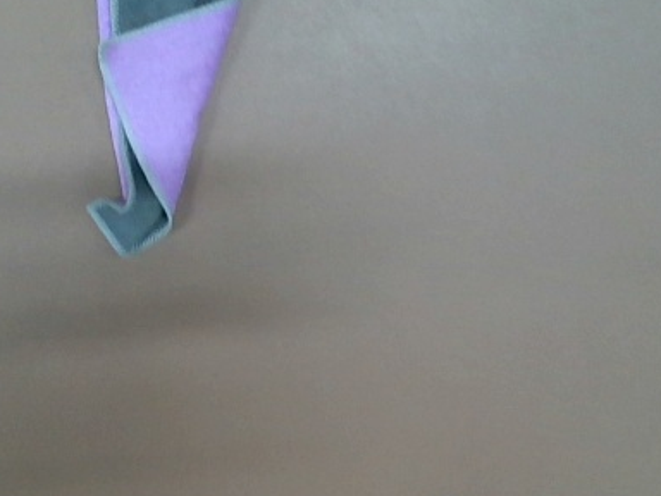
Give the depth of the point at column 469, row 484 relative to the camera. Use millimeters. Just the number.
590
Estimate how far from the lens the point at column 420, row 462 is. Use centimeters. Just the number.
58.2
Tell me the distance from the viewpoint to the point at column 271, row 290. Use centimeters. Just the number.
53.7
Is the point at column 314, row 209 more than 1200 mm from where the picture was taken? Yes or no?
No.
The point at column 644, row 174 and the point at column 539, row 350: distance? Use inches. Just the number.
6.3
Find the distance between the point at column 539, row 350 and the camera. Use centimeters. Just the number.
56.5
